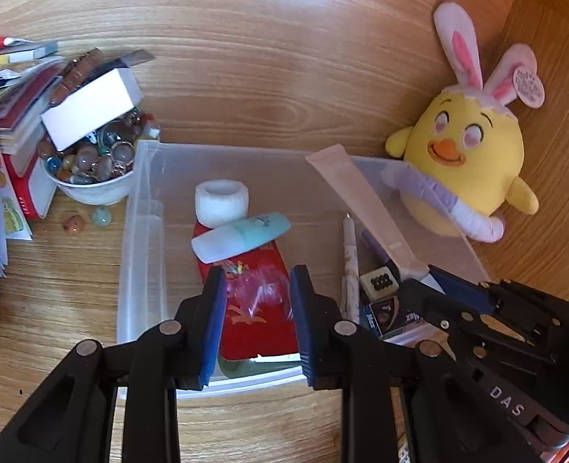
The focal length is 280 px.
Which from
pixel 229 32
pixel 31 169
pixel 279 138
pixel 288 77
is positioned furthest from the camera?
pixel 279 138

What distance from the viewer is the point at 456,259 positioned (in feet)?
0.722

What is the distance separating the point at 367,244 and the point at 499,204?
0.169 m

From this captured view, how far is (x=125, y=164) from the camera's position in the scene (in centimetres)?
18.4

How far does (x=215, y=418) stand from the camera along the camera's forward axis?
0.484 feet

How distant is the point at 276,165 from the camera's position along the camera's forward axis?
220 mm

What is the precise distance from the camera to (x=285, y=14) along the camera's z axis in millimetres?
201

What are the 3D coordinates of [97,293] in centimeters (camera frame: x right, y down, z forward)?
(-13.5, 4.9, 17.2)

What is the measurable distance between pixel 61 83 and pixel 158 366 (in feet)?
0.610

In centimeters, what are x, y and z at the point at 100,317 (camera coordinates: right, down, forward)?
(-12.7, 6.5, 16.2)

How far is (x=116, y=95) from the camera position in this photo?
15.6cm

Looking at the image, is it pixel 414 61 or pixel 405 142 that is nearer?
pixel 414 61

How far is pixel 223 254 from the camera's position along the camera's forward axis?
0.172 metres

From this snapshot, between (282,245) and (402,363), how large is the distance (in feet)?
0.603

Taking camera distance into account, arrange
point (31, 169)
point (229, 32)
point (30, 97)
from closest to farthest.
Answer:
point (30, 97) → point (31, 169) → point (229, 32)

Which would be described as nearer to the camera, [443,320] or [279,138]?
[443,320]

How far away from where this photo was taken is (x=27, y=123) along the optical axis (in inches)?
4.99

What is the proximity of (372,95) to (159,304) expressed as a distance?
0.309 metres

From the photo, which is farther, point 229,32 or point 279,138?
point 279,138

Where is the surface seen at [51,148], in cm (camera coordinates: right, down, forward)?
(-18.2, -6.1, 15.9)

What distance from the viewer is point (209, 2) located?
17.5 cm

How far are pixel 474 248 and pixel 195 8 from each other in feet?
1.449

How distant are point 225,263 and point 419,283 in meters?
0.119
